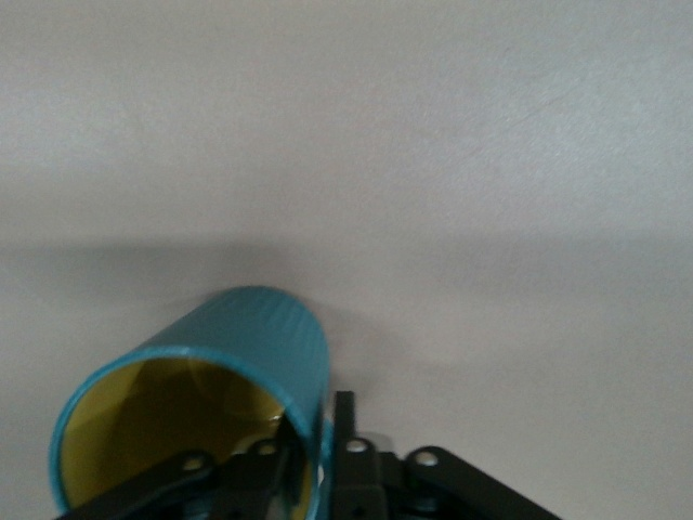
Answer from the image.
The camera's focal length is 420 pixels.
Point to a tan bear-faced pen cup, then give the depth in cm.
There isn't a tan bear-faced pen cup in this view.
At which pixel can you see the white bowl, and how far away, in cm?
This image doesn't seem to have a white bowl in it.
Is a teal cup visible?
Yes.
